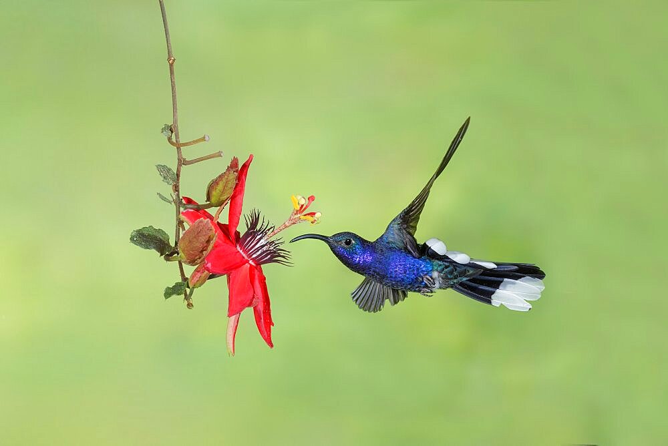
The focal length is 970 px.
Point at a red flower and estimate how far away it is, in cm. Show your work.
Pixel: (242, 260)
Opposite edges: (241, 165), (269, 346)
Size in pixels = √((269 - 241)² + (346 - 165)²) = 183 px
Real size ≈ 9.4 cm
Distance from the camera = focal length × real size / size in pixels = 970 × 9.4 / 183 = 49.8 cm
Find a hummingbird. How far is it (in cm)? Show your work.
Pixel: (429, 263)
Opposite edges: (292, 239), (543, 285)
Size in pixels = √((543 - 292)² + (285 - 239)²) = 255 px
Real size ≈ 14.8 cm
Distance from the camera = focal length × real size / size in pixels = 970 × 14.8 / 255 = 56.3 cm
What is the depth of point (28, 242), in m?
0.72
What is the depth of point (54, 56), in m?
0.76
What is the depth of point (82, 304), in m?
0.73
